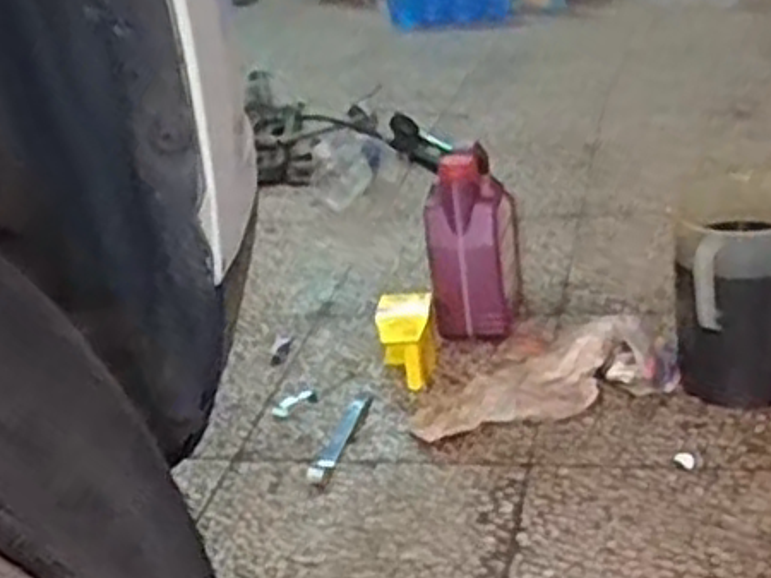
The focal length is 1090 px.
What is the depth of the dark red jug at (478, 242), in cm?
160.0
